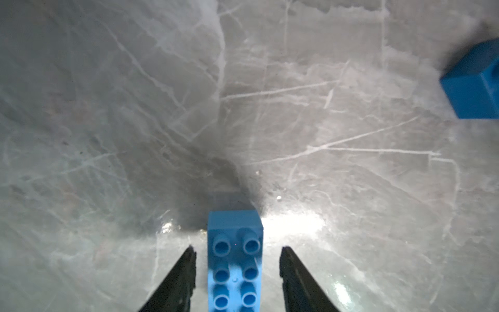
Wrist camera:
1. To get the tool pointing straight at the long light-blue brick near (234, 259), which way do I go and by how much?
Needs 0.4 cm left and 0.1 cm down to point at the long light-blue brick near (234, 259).
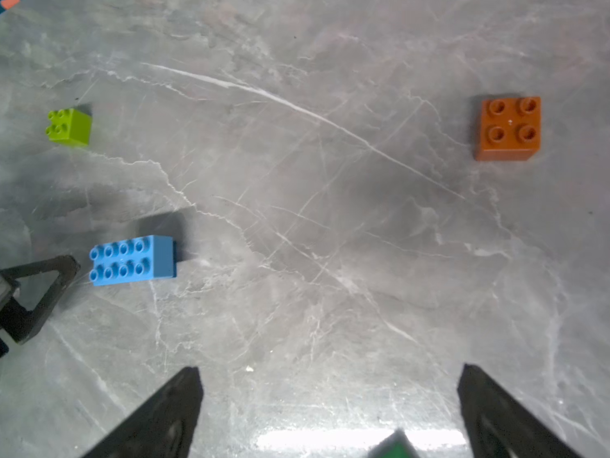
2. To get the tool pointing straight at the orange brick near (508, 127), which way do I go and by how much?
Needs 11.2 cm right and 6.2 cm up to point at the orange brick near (508, 127).
